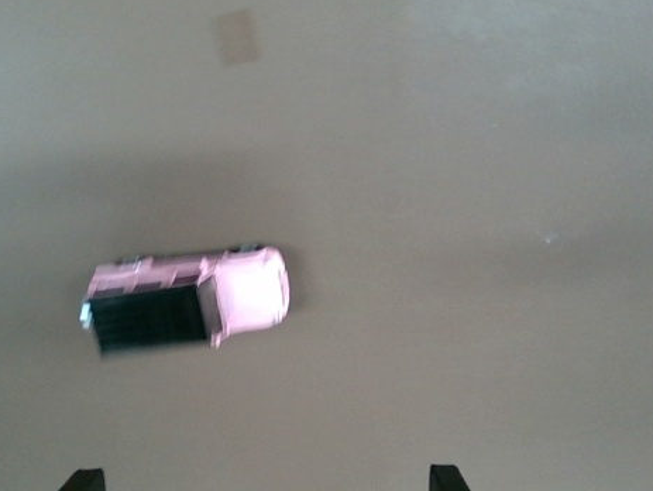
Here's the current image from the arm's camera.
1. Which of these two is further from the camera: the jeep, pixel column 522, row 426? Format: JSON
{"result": "pixel column 522, row 426"}
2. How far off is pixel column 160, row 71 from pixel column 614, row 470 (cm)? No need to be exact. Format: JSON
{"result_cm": 46}
